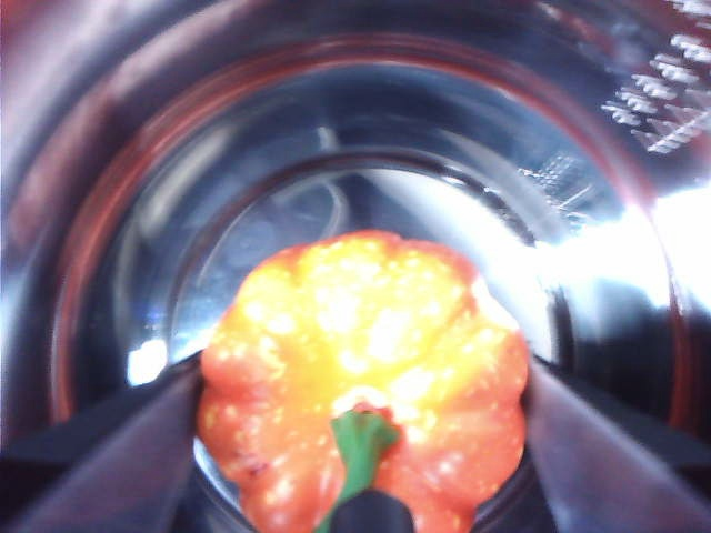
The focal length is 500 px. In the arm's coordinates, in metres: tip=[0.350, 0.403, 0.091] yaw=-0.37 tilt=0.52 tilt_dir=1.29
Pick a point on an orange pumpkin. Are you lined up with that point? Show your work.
Orange pumpkin: pixel (368, 322)
Spot straight below the gripper: (363, 361)
Offset right in the image ≈ 0.003 m
Offset up in the image ≈ 0.010 m
Image right, in the arm's axes = (cos(yaw), sin(yaw)) = (cos(-0.37), sin(-0.37)) = (0.932, -0.362)
Image up, in the arm's axes = (-sin(yaw), cos(yaw)) = (0.362, 0.932)
Move = offset right × image right + offset up × image up = 0.003 × (0.932, -0.362) + 0.010 × (0.362, 0.932) = (0.006, 0.008) m
New position = tip + move = (0.350, 0.403) + (0.006, 0.008) = (0.356, 0.411) m
Length of the move = √(0.006² + 0.008²) = 0.010 m
Lined up (within 0.02 m)? 0.010 < 0.02, so yes
